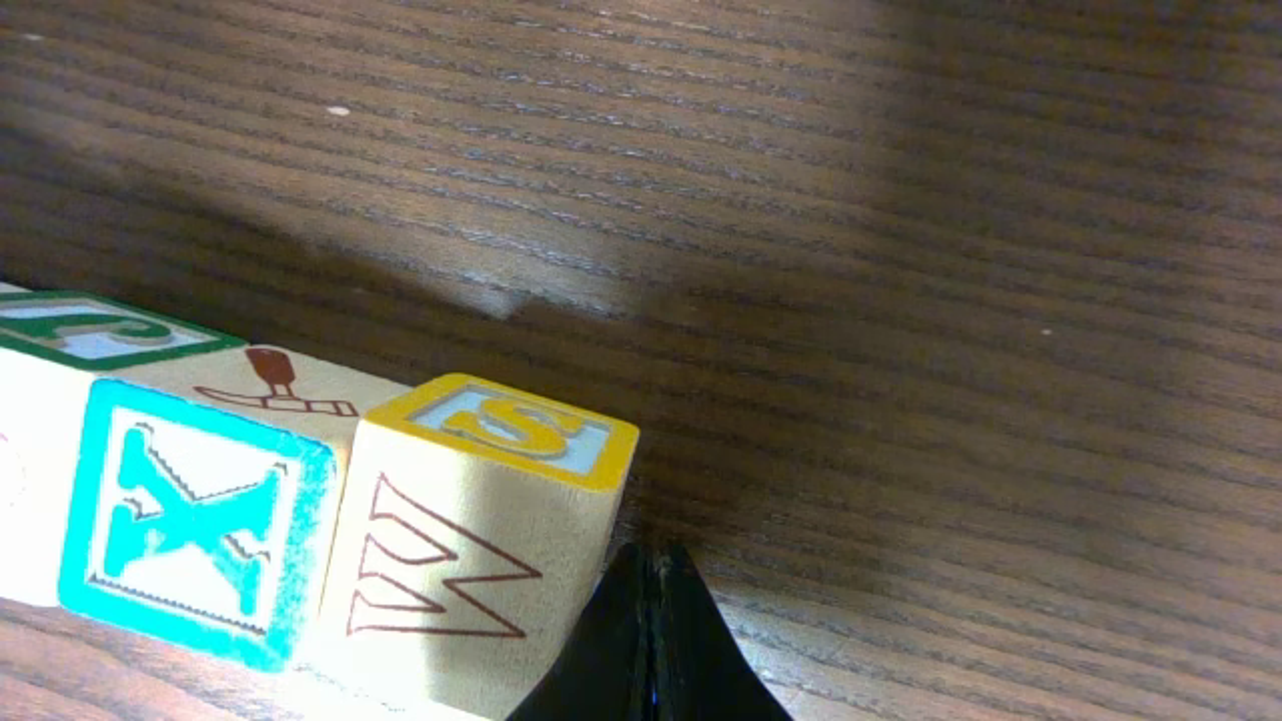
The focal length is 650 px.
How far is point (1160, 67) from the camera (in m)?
0.08
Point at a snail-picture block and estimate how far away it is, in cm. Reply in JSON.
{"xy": [487, 473], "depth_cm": 7.2}
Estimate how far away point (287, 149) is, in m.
0.10
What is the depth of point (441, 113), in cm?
9.4
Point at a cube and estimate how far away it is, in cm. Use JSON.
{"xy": [77, 337], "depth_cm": 8.3}
